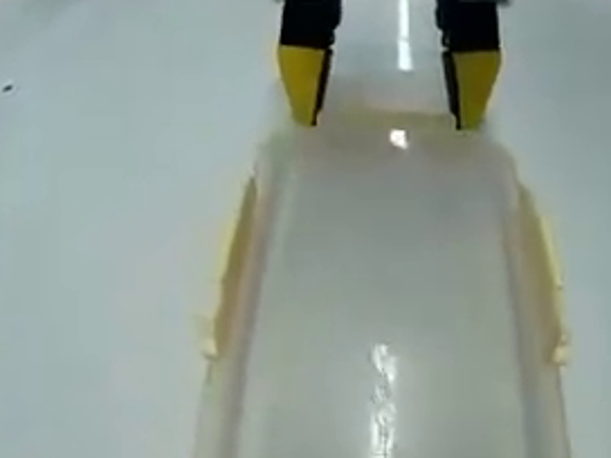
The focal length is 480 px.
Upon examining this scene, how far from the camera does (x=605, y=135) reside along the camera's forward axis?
8.65 inches

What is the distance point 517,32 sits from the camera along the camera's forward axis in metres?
0.308

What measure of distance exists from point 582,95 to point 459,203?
14.1cm

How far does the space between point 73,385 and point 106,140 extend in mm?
152

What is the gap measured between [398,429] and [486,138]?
0.149 meters

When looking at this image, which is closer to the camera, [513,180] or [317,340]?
[317,340]

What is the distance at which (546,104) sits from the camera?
0.787 ft

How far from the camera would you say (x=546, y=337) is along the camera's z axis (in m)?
0.141

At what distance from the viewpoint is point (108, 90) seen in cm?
30.4

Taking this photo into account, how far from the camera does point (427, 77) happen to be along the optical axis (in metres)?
0.262

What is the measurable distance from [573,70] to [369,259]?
21.6 cm

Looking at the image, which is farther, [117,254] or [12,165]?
[12,165]

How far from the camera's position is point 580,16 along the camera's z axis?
34.1 centimetres

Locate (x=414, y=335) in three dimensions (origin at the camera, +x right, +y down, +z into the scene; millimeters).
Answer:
(35, 34, 149)

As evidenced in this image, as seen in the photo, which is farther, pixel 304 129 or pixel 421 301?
pixel 304 129

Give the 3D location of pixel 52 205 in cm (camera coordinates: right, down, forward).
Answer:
(-13.4, -2.0, 22.9)

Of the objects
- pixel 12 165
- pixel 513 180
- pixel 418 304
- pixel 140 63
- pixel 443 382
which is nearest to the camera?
pixel 443 382

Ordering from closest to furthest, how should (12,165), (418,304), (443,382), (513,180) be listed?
(443,382), (418,304), (513,180), (12,165)

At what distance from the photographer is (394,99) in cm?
24.7

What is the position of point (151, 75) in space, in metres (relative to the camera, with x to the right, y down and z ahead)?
(-0.107, -0.110, 0.307)

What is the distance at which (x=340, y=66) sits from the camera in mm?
278

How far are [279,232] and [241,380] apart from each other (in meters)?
0.062

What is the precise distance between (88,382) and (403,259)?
4.90 inches
